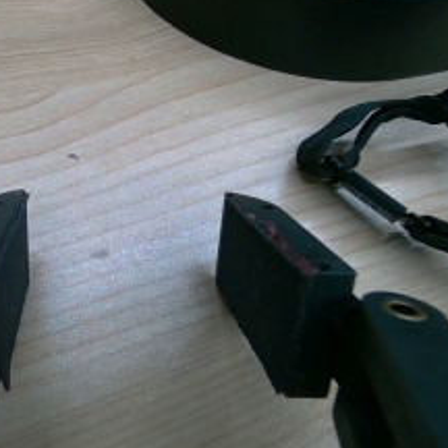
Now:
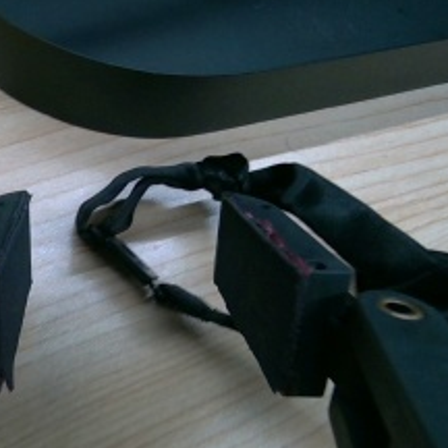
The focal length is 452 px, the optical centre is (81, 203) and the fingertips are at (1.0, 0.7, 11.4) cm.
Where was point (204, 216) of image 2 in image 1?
[433, 159]
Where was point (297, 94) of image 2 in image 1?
out of view
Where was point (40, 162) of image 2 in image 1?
[244, 105]
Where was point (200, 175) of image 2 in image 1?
[445, 106]
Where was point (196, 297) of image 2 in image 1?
out of view
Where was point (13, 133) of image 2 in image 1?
[212, 78]
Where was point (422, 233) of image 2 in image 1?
out of view
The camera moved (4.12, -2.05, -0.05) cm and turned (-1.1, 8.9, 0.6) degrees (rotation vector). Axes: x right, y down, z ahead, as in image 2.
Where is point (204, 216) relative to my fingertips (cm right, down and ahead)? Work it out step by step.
Match in image 1: (433, 159)
Lens distortion: small
Corrected for the turn = (433, 159) rotated by (1.1, -8.9, -0.6) degrees = (332, 152)
Parallax in x = 332 − 204 = 128 px
Pixels from centre = 332 − 81 = 251 px
Depth = (focal length × move right − pixels from centre × move ahead) ÷ parallax = (452 × 4.12 − 251 × (-0.05)) ÷ 128 = (1862.24 − (-12.55)) ÷ 128 = 1874.79 ÷ 128 = 14.6 cm
Right of the camera = (x − centre x) × depth ÷ focal length = (204 − 81) × 14.6 ÷ 452 = 4.0 cm
Down from the camera = (y − centre y) × depth ÷ focal length = (216 − 203) × 14.6 ÷ 452 = 0.4 cm
From the fingertips = (right, down, depth) − fingertips = (4.0, 0.4, 14.6) − (1.0, 0.7, 11.4) = (3.0, -0.3, 3.2) cm
Between the fingers? no
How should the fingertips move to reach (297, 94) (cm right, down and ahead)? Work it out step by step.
Match in image 1: out of view, so can't triangulate
Depth ≈ 15.6 cm
Right of the camera = (x − centre x) × depth ÷ focal length = (297 − 81) × 15.6 ÷ 452 = 7.5 cm
Down from the camera = (y − centre y) × depth ÷ focal length = (94 − 203) × 15.6 ÷ 452 = -3.8 cm
From the fingertips = (right, down, depth) − fingertips = (7.5, -3.8, 15.6) − (1.0, 0.7, 11.4) = (6.5, -4.5, 4.2) cm
Between the fingers? no
